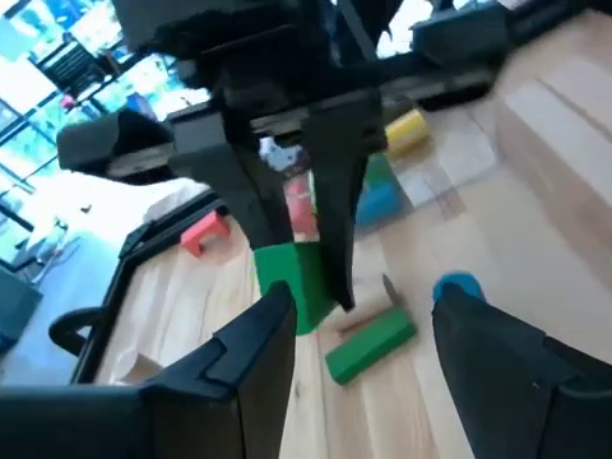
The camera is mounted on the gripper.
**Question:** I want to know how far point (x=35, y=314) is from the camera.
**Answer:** Point (x=35, y=314) sits about 319 cm away.

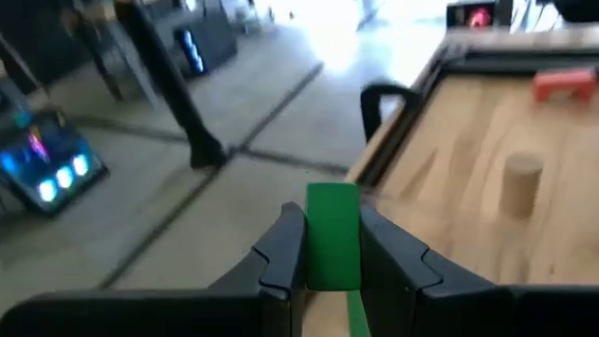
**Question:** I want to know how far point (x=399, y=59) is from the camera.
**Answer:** Point (x=399, y=59) sits about 258 cm away.

